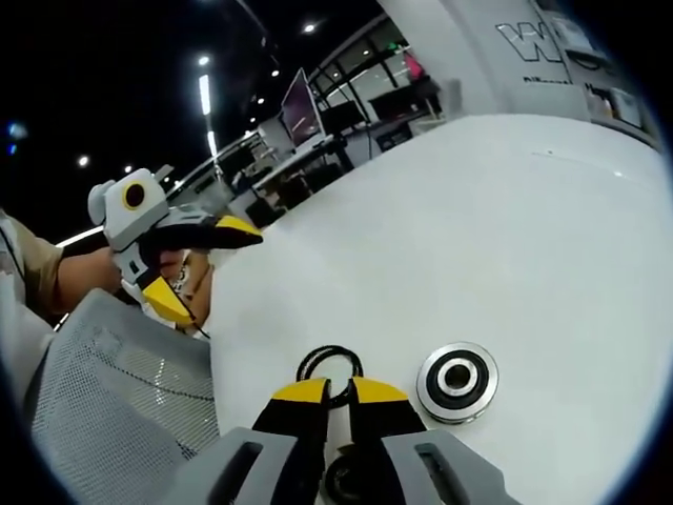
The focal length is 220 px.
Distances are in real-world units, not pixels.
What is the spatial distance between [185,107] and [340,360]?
357.8cm

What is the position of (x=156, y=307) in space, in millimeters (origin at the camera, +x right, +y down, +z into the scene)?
(-148, 32, 134)

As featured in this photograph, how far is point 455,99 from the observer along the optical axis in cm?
128.7

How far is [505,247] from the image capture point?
150mm

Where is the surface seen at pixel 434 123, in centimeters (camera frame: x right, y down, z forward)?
(72.8, -109.4, 131.6)

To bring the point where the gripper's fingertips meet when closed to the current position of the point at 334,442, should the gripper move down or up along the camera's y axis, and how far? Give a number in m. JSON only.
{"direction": "down", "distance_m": 0.041}

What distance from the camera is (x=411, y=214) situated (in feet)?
0.857

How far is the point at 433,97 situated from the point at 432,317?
2304mm

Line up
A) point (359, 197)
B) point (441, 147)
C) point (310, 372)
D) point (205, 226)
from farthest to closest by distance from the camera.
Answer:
point (441, 147)
point (359, 197)
point (205, 226)
point (310, 372)

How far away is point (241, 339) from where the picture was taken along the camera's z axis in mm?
221

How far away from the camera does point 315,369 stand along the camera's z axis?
0.152 meters

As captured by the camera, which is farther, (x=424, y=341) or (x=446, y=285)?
(x=446, y=285)

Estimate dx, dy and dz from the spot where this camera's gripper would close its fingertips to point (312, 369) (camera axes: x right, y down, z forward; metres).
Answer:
(-0.023, 0.014, 0.026)

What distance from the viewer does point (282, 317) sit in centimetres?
21.9

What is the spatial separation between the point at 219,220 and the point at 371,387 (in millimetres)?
190

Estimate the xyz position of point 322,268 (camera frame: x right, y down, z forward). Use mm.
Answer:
(-19, 1, 256)

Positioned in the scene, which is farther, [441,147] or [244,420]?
[441,147]

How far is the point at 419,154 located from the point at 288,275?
1.388 ft

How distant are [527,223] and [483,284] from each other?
9.3 cm

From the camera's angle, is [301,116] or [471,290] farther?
[301,116]

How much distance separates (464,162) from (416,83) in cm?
201.7

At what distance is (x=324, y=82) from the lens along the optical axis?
2.975 m

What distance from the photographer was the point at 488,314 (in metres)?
0.120

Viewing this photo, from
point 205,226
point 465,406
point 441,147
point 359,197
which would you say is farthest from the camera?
point 441,147

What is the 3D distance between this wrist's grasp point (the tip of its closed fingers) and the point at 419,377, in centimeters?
4.6

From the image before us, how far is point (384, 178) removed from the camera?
418 millimetres

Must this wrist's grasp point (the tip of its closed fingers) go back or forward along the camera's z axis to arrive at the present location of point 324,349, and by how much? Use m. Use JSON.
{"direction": "forward", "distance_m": 0.033}
